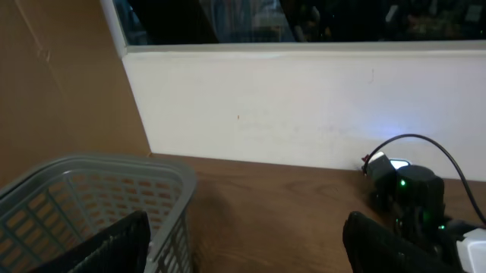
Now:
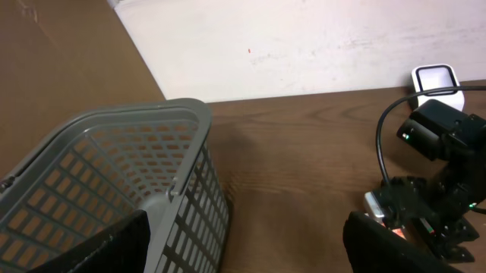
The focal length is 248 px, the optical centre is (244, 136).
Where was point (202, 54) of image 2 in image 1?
[194, 112]
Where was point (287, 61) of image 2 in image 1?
[271, 132]
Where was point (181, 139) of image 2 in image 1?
[160, 196]
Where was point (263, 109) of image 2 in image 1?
[243, 172]
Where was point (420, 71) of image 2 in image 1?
hidden
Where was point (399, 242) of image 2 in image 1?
on the gripper
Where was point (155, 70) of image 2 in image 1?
[146, 117]
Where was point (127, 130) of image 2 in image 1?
[109, 179]
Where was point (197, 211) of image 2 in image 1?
out of view
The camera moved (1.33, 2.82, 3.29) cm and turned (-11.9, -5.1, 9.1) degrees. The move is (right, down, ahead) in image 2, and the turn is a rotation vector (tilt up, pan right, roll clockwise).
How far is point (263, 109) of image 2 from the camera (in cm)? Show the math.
In image 1: (243, 172)
Lens distortion: small
Corrected for the turn = (243, 172) rotated by (11.9, 5.1, -9.1) degrees = (267, 118)
Disparity in y = 118 - 109 = 9 px, too small to triangulate
Depth ~ 77.5 cm
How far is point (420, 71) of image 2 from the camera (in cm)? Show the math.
In image 1: hidden, so can't triangulate
Depth ~ 58.9 cm
